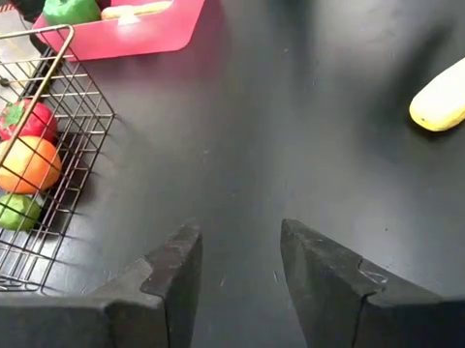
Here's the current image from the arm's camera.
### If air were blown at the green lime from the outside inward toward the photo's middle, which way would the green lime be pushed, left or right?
right

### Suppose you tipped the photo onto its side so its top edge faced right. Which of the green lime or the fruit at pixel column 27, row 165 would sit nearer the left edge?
the green lime

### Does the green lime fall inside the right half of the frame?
no

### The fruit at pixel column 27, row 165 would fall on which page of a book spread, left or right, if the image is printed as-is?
left

